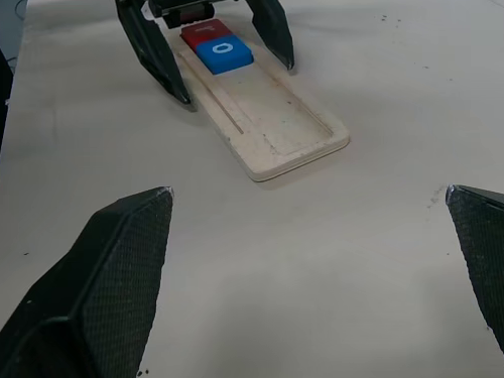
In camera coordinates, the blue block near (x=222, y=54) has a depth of 10 inches.
